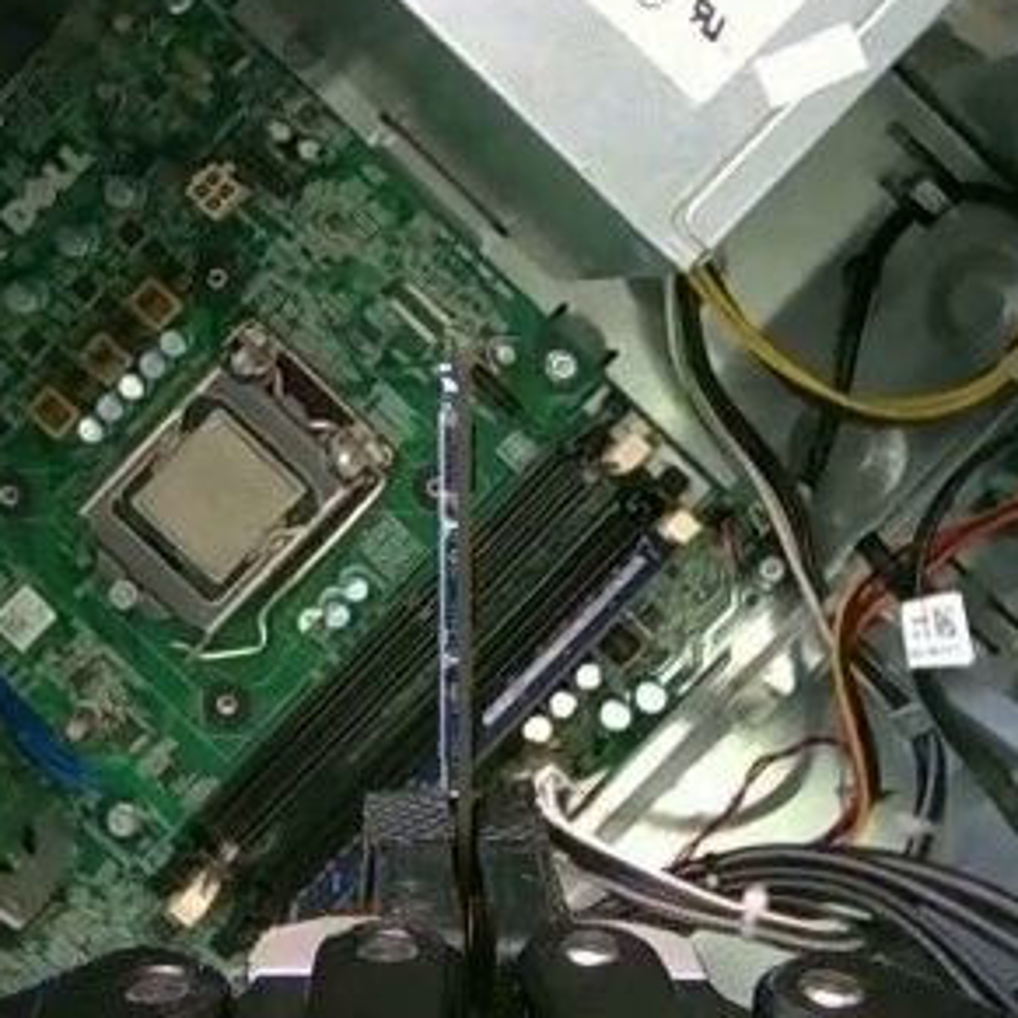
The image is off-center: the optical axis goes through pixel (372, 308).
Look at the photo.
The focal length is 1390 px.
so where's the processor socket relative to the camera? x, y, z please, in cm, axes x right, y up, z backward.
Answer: -2.8, -3.8, -33.8
